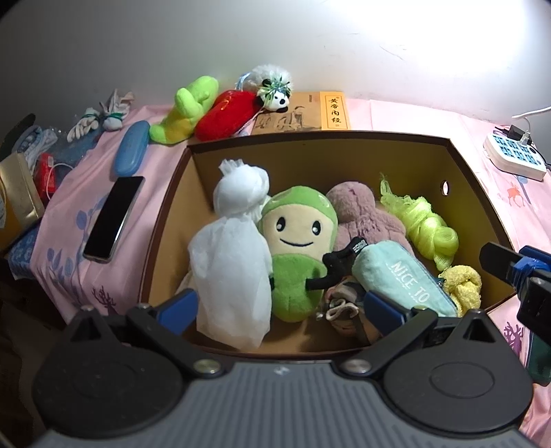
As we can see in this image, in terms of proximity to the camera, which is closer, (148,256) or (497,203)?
(148,256)

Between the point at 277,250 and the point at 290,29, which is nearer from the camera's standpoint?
the point at 277,250

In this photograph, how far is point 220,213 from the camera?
206 millimetres

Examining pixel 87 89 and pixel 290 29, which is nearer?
pixel 290 29

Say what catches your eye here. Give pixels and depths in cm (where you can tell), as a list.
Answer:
- mint pouch (396, 276)
- green smiling plush (296, 248): 22.6 cm
- neon green mesh knot (427, 227)
- yellow towel knot (461, 286): 20.6 cm
- phone (111, 217): 36.9 cm
- pink plush (358, 214): 27.5 cm

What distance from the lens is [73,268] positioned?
1.095 feet

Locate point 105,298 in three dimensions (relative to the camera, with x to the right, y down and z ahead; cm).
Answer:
(-27.2, 10.5, 31.1)

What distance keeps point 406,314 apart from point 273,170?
24.4 cm

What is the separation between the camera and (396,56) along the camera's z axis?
1.401ft

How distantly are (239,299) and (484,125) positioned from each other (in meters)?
0.694

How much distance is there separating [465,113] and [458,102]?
0.142ft

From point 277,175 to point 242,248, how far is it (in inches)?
5.81

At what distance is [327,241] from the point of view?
238 millimetres

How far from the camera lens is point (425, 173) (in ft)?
0.983

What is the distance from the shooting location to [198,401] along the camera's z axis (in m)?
0.045

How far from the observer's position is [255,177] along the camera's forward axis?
209mm

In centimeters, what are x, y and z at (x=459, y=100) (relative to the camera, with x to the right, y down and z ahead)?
(43.6, -32.0, 46.5)

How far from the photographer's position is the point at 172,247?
23.1 cm
